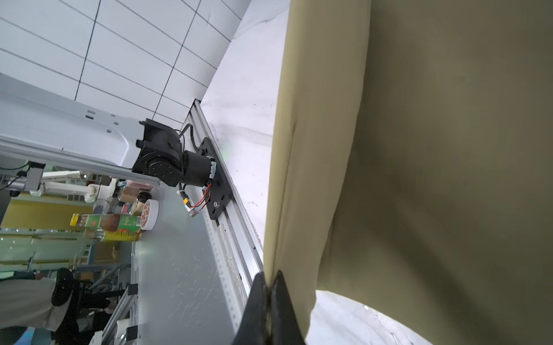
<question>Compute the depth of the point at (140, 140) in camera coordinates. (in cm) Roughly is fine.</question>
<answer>30 cm</answer>
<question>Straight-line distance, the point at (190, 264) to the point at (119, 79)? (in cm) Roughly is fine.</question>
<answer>49 cm</answer>
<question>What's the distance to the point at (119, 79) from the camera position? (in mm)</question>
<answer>515 mm</answer>
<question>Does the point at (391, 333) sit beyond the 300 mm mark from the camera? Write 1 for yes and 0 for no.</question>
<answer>0</answer>
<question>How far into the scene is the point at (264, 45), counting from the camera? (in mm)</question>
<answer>405 mm</answer>
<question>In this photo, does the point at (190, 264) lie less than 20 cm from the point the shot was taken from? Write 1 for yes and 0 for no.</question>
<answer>0</answer>
